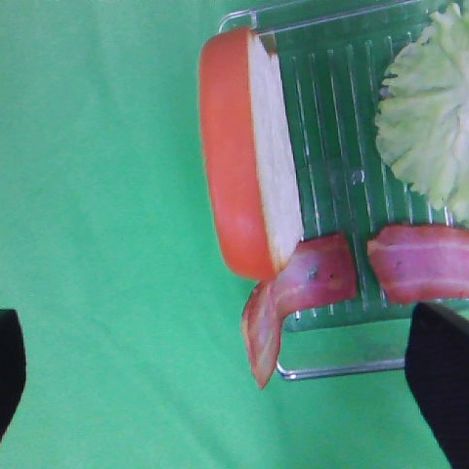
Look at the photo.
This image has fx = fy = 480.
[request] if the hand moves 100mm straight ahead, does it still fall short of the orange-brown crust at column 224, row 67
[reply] no
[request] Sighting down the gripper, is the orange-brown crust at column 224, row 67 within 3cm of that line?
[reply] no
